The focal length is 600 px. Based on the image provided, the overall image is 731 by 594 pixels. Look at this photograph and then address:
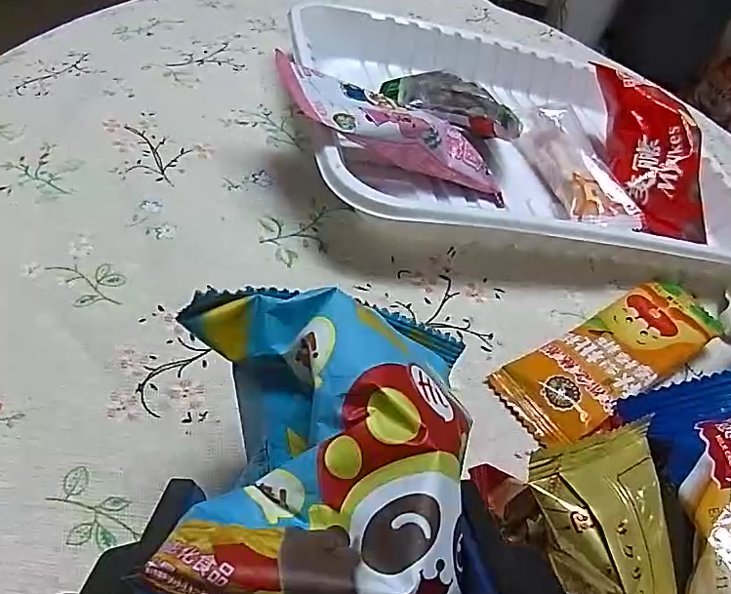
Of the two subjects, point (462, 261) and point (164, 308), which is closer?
point (164, 308)

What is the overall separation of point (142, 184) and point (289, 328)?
0.151 m

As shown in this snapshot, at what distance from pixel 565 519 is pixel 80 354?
144mm

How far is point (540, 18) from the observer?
1978 millimetres

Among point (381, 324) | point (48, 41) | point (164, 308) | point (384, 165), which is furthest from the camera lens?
point (48, 41)

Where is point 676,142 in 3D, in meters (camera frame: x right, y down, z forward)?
(0.172, -0.087, 0.295)

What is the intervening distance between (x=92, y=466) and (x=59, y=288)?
0.068 metres

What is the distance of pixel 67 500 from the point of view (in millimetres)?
137

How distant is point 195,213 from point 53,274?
2.41 inches

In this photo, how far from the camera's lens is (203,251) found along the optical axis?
0.212 metres

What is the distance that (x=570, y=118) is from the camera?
31.8 cm

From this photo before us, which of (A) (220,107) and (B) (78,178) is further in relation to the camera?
(A) (220,107)

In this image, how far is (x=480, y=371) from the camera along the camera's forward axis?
20.6 cm

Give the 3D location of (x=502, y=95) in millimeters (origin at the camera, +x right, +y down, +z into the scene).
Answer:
(90, -133, 374)

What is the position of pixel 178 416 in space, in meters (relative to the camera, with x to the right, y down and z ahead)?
(-0.053, 0.034, 0.164)

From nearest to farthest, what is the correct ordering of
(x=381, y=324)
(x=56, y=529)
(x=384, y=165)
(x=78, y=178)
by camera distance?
(x=381, y=324) < (x=56, y=529) < (x=78, y=178) < (x=384, y=165)

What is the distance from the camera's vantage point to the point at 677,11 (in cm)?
187.1

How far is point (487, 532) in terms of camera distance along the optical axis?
93 mm

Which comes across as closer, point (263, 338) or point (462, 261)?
point (263, 338)

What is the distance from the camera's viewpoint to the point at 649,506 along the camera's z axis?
140mm

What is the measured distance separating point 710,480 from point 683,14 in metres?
2.350

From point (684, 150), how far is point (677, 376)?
0.457 feet

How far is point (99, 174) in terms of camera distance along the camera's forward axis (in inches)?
9.01
